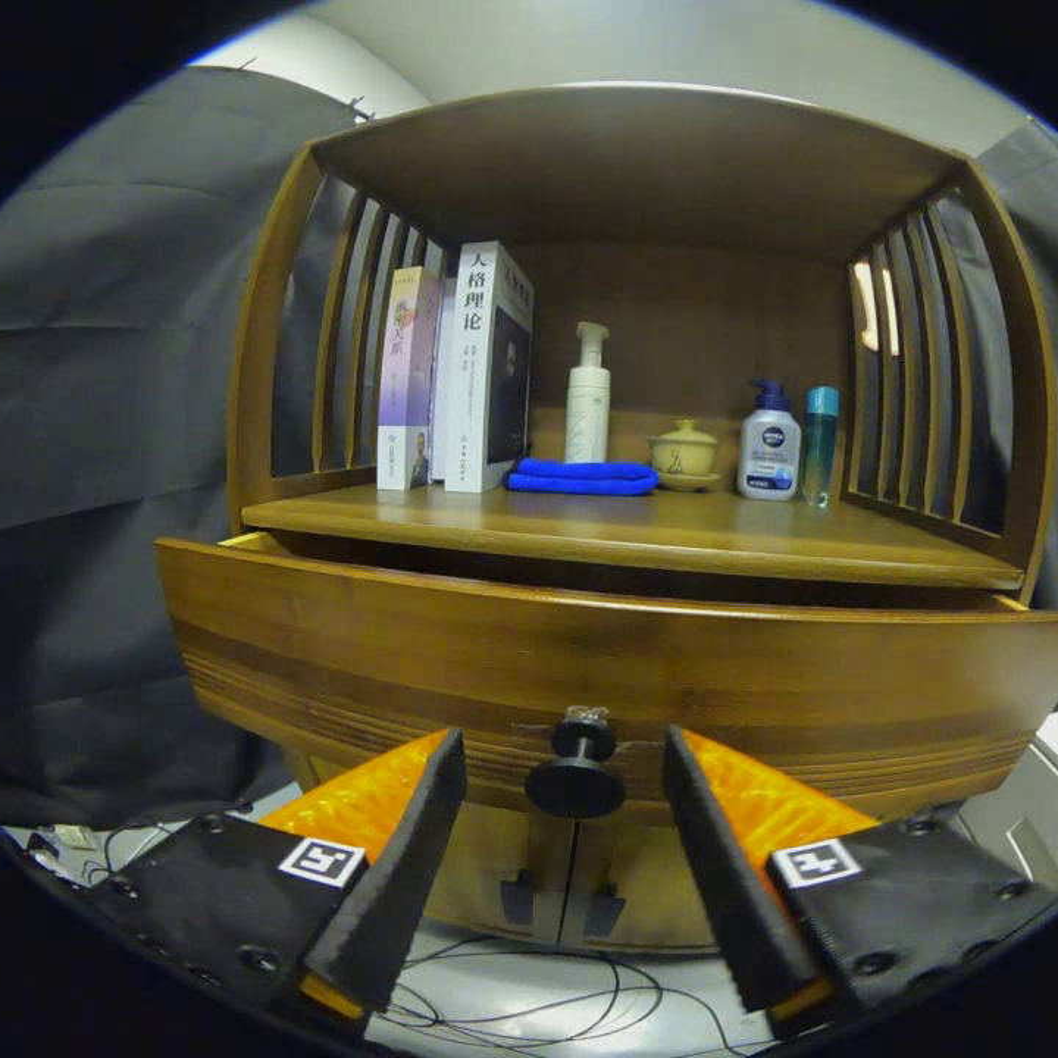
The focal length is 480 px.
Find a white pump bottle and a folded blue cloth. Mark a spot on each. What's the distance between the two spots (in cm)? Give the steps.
White pump bottle: pixel (588, 397), depth ≈ 46.4 cm
Folded blue cloth: pixel (582, 476), depth ≈ 42.5 cm
Gap in the image plane ≈ 10.2 cm
Depth gap = 46.4 - 42.5 = 3.9 cm
Distance = √(gap in the image plane² + depth gap²) = √(10.2² + 3.9²) = 10.9 cm
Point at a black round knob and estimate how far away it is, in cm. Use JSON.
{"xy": [576, 779], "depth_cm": 13.6}
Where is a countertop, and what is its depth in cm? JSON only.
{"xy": [638, 537], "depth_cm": 26.0}
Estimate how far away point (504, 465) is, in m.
0.465
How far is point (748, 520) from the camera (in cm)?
33.7
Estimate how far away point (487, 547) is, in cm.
25.4
